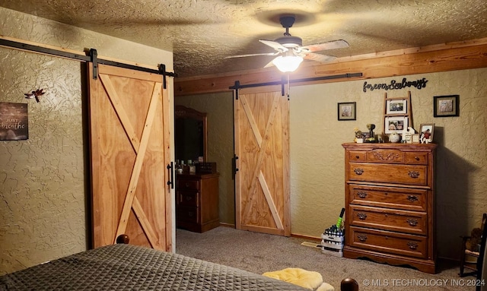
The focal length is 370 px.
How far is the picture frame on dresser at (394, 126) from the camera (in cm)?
446.1
